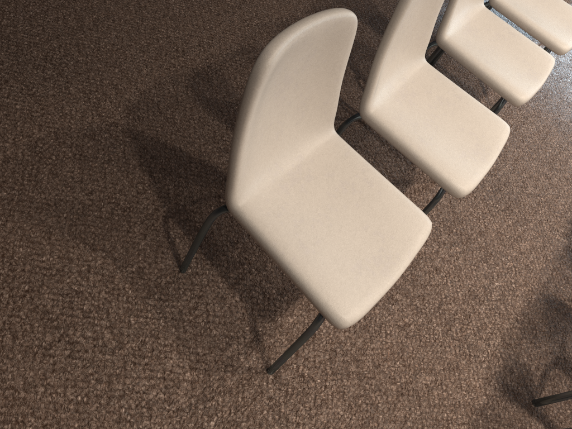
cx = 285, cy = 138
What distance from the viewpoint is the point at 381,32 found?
269cm

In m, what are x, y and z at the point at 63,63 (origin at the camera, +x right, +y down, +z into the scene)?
(-0.87, -0.30, 1.92)

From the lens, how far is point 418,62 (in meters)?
1.81

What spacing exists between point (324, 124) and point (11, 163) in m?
1.04

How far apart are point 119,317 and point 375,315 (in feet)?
2.75

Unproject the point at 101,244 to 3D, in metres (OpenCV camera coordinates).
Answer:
(-0.58, 0.34, 1.55)

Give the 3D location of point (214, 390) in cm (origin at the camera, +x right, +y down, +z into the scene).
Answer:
(-20, 72, 140)

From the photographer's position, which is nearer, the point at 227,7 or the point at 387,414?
the point at 387,414

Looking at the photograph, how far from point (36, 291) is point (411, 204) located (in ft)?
3.65

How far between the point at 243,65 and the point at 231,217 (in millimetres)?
773

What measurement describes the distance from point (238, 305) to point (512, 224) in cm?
129

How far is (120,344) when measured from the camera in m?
1.40

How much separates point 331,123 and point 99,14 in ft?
4.16

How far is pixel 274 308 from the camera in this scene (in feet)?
5.24

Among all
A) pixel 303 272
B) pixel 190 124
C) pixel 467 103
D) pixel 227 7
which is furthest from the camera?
pixel 227 7

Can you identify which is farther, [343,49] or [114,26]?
[114,26]

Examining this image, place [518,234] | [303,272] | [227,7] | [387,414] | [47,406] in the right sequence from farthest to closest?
[227,7]
[518,234]
[387,414]
[47,406]
[303,272]

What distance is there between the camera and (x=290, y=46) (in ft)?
3.40

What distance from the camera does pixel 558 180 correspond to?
241 centimetres

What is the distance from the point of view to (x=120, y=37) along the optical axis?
209 cm

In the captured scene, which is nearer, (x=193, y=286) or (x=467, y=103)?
(x=193, y=286)

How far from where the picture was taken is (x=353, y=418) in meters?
1.47

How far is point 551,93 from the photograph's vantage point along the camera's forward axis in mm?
2845
